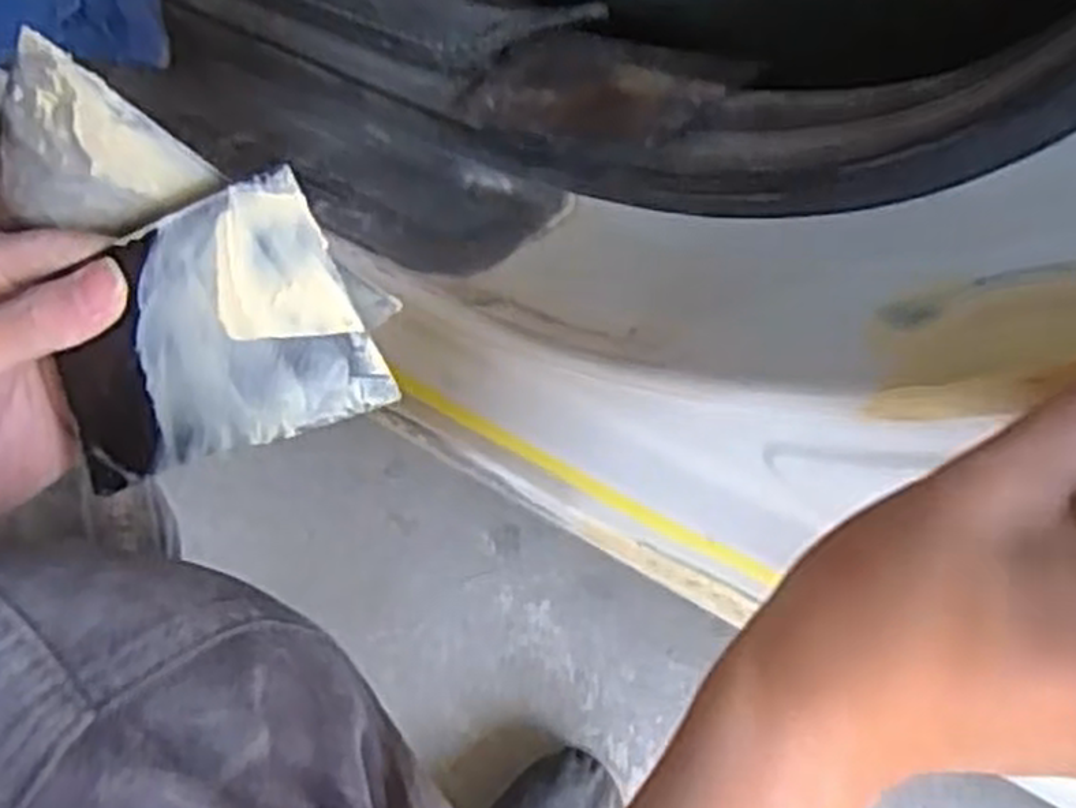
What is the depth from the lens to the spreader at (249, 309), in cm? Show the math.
Opposite edges: (69, 407), (397, 302)
Actual size parallel to the image plane ~ 10.9 cm
Size in pixels = sqrt((397 - 69)**2 + (407 - 302)**2) = 344 px
Focal length ~ 1080 px
Distance = focal length * actual size / size in pixels = 1080 * 10.9 / 344 = 34.2 cm
